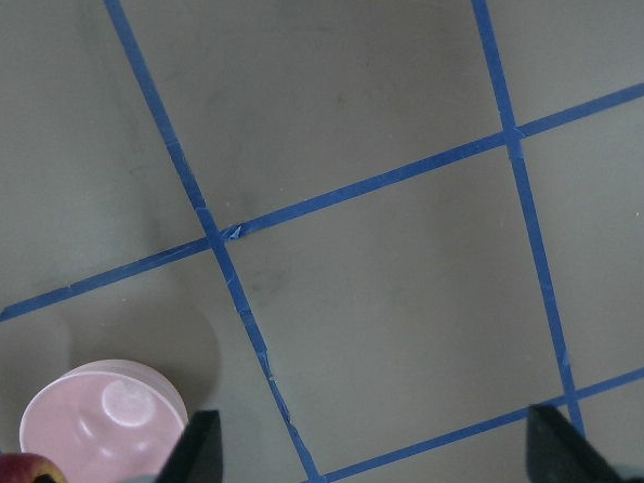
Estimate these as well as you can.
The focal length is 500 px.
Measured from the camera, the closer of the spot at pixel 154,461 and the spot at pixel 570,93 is the spot at pixel 570,93.
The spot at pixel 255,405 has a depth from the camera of 42.2 centimeters.
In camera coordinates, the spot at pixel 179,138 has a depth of 35.9 centimeters.
